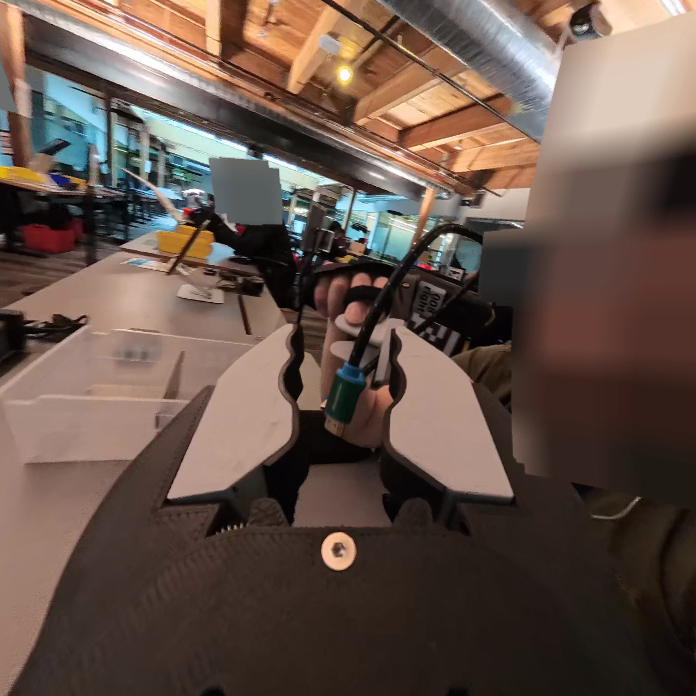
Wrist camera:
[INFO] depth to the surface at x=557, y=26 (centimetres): 247.6
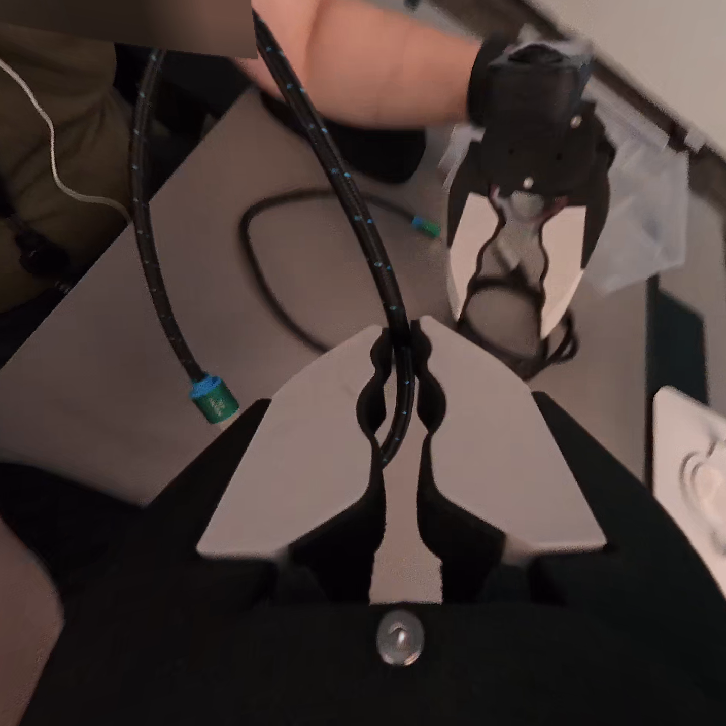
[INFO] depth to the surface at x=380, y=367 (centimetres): 11.5
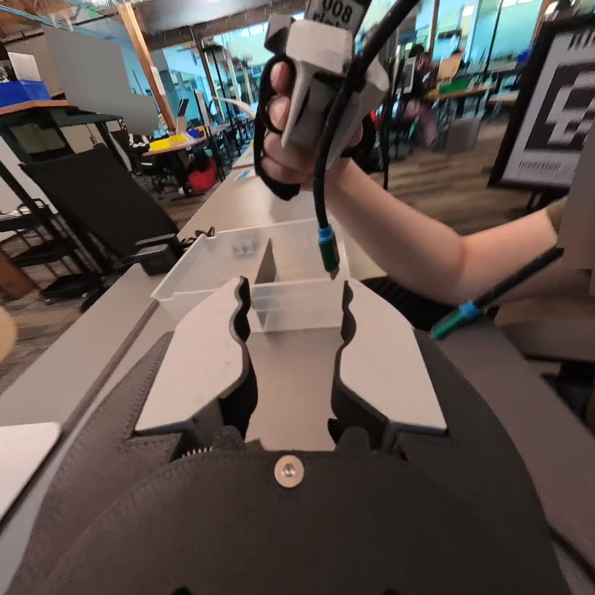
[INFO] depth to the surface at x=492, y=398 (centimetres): 27.6
